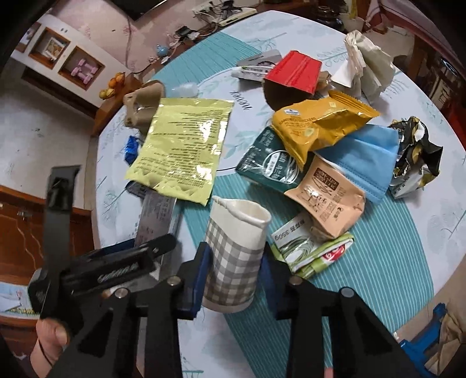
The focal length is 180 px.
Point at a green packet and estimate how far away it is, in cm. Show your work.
Pixel: (268, 162)
Edges: (249, 147), (299, 183)
Span in the image = √((299 − 249)² + (183 − 147)²) = 62 px
True span ≈ 5.4 cm
Depth = focal length × true span / span in the image = 180 × 5.4 / 62 = 15.7 cm
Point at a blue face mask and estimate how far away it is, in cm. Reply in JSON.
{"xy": [363, 157], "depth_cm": 10.9}
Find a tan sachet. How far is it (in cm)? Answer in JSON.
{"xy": [329, 200], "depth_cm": 12.6}
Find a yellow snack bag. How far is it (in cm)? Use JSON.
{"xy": [317, 124], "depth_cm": 11.1}
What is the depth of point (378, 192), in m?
0.106
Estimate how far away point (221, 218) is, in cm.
11.4
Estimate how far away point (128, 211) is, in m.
0.263
